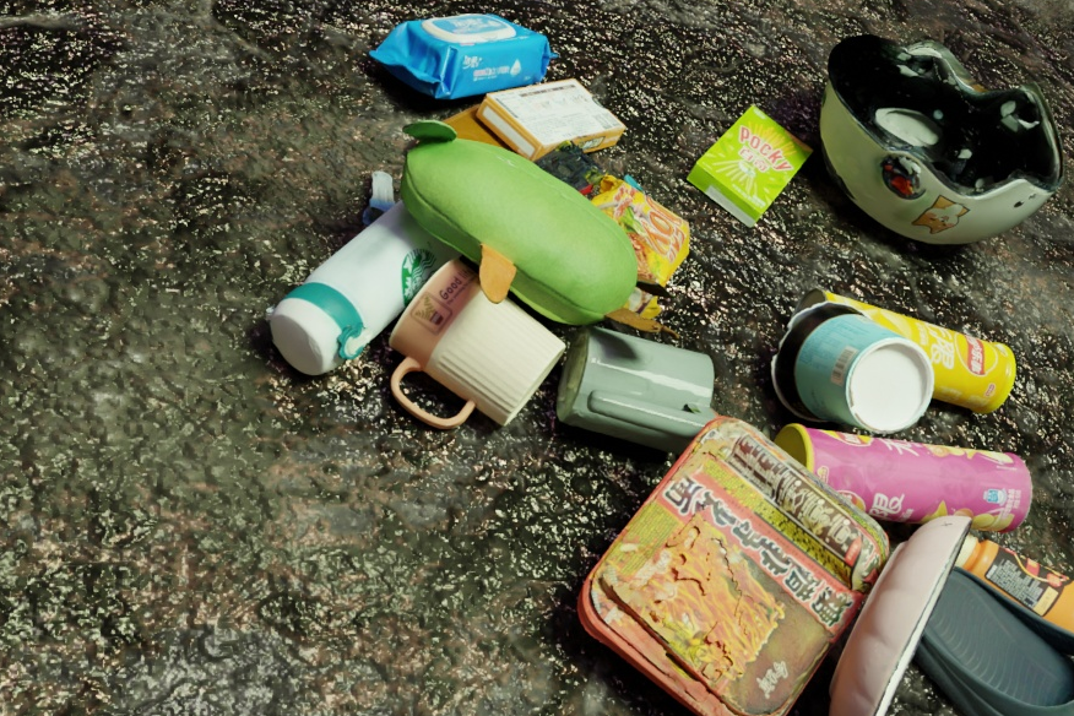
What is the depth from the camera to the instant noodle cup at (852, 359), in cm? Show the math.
Opposite edges: (771, 367), (932, 367)
True span parallel to the image plane ≈ 13.6 cm
Apparent span = 932 - 771 = 161 px
Focal length ≈ 1120 px
Distance = focal length * true span / apparent span = 1120 * 13.6 / 161 = 94.6 cm
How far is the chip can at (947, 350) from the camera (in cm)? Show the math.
Opposite edges: (800, 308), (1016, 372)
True span parallel to the image plane ≈ 21.3 cm
Apparent span = sqrt((1016 - 800)^2 + (372 - 308)^2) = 225 px
Distance = focal length * true span / apparent span = 1120 * 21.3 / 225 = 106.0 cm
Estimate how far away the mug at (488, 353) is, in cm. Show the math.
Opposite edges: (406, 307), (527, 402)
True span parallel to the image plane ≈ 11.5 cm
Apparent span = sqrt((527 - 406)^2 + (402 - 307)^2) = 154 px
Distance = focal length * true span / apparent span = 1120 * 11.5 / 154 = 83.6 cm
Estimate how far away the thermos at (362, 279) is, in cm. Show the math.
Opposite edges: (285, 359), (422, 229)
True span parallel to the image plane ≈ 14.5 cm
Apparent span = sqrt((422 - 285)^2 + (359 - 229)^2) = 189 px
Distance = focal length * true span / apparent span = 1120 * 14.5 / 189 = 85.9 cm
